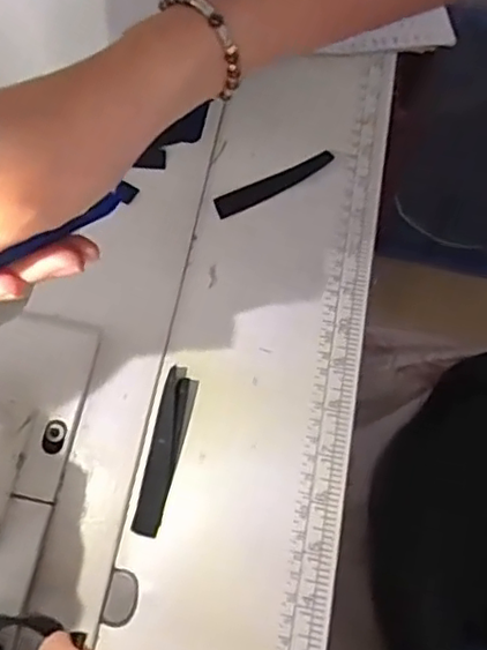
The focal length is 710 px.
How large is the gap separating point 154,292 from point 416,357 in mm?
267

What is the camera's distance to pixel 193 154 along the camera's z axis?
45.3cm

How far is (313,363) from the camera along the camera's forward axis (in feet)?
1.402

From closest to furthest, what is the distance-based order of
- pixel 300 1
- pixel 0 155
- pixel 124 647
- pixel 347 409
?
1. pixel 0 155
2. pixel 300 1
3. pixel 124 647
4. pixel 347 409

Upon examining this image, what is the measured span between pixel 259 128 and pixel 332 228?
86 millimetres

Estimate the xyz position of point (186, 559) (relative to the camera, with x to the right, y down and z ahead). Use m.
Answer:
(-0.031, 0.123, 0.394)

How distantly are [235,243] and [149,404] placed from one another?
0.115 metres

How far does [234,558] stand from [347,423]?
0.096 metres

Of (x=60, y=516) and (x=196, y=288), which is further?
(x=196, y=288)

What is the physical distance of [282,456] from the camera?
41.0 cm

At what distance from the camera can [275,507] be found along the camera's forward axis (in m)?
0.402

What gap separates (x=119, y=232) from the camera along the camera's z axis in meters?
0.444

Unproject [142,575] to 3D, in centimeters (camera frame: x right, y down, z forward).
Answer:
(-5.4, 13.1, 39.3)

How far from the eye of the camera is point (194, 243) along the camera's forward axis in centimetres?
45.7

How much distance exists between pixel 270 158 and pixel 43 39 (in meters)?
0.166

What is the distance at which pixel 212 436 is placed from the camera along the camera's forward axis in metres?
0.416

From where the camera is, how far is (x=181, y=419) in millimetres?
417

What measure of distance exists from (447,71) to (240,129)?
336 mm

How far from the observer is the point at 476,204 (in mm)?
977

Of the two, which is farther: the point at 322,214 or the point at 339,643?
the point at 339,643

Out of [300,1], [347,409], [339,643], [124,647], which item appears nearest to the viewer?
[300,1]

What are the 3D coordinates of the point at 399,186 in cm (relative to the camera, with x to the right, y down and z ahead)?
(21.4, -19.1, 96.8)

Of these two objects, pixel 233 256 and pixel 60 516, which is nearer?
pixel 60 516
